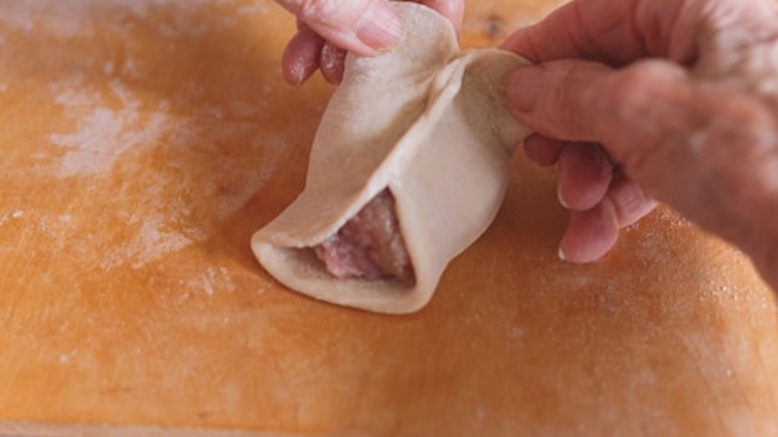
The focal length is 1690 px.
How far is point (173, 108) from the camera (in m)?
0.609
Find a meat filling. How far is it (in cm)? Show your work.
Location: (368, 246)
Endpoints: (325, 264), (400, 231)
Span in pixels = √((400 - 325)² + (264 - 231)²) = 82 px
Physical span ≈ 2.6 cm
Depth = focal length · physical span / span in pixels = 1690 · 2.6 / 82 = 53.6 cm
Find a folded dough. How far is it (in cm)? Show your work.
Location: (404, 160)
Endpoints: (316, 298), (481, 49)
Span in pixels = √((481 - 316)² + (298 - 49)²) = 299 px
Physical span ≈ 9.6 cm
Depth = focal length · physical span / span in pixels = 1690 · 9.6 / 299 = 54.3 cm
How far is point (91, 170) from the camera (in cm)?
58.6
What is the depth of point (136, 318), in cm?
53.9
